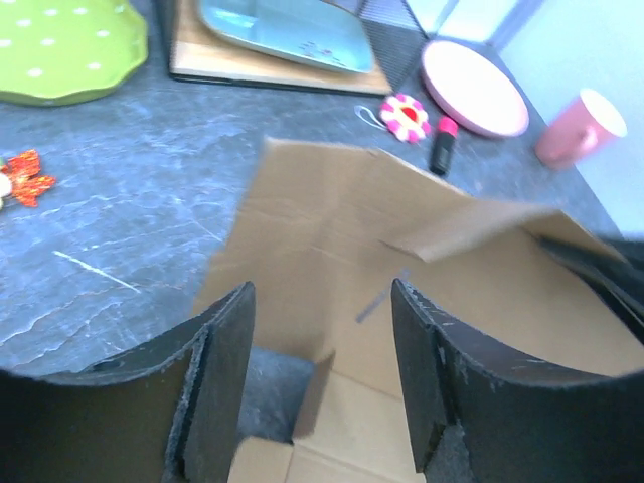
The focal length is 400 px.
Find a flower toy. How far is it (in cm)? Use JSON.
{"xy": [404, 115], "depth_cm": 51.6}
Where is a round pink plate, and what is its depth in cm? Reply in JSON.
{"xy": [470, 90], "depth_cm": 64.5}
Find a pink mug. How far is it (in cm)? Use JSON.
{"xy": [591, 121], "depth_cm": 54.7}
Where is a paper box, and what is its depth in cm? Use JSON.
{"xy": [338, 220], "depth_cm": 20.8}
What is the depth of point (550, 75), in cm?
73.0
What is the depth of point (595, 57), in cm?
66.4
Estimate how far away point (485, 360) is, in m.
0.08
